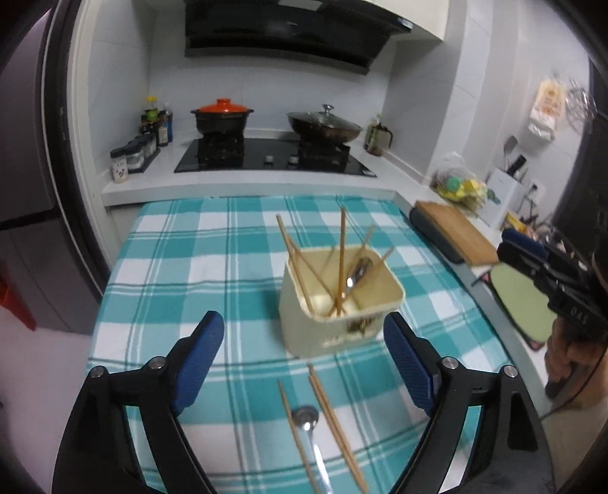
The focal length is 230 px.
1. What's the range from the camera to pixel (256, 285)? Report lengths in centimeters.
44.5 centimeters
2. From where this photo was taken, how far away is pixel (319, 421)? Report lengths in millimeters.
268 millimeters
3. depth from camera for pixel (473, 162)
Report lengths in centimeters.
79.8 centimeters
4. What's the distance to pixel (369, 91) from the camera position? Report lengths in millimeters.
1030 millimeters
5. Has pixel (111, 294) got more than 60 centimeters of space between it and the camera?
Nope
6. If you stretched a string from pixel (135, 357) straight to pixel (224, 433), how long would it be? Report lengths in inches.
7.3 inches
